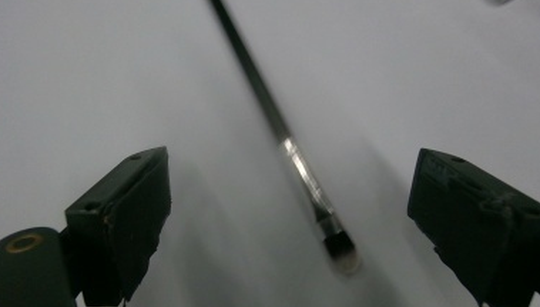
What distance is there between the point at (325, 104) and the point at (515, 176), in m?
0.093 m.
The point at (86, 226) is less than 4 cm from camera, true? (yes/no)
No.
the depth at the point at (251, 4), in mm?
163 mm.
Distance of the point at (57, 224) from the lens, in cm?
10.6 cm.
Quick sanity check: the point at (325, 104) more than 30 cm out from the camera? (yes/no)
No.
